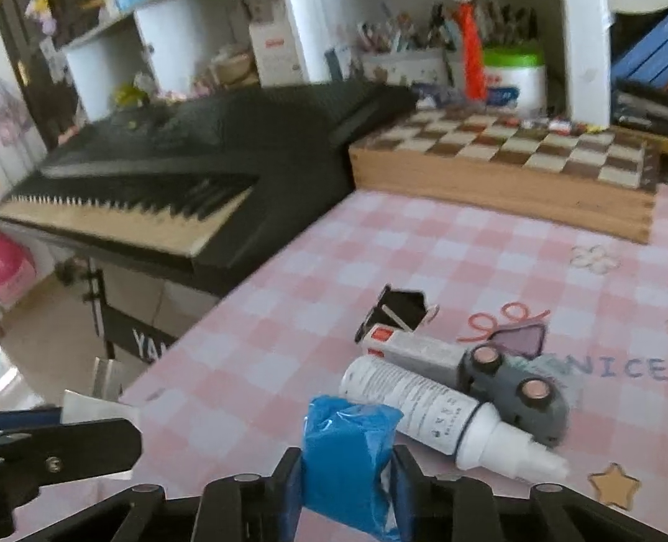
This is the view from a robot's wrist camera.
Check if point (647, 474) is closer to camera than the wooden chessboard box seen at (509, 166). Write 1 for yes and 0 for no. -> 1
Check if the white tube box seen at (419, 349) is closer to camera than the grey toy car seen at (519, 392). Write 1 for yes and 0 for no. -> 0
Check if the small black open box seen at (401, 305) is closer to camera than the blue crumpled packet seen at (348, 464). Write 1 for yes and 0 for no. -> 0
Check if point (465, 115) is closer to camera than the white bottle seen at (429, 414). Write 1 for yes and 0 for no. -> 0
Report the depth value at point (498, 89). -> About 20.1in
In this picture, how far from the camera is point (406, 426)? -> About 7.8in
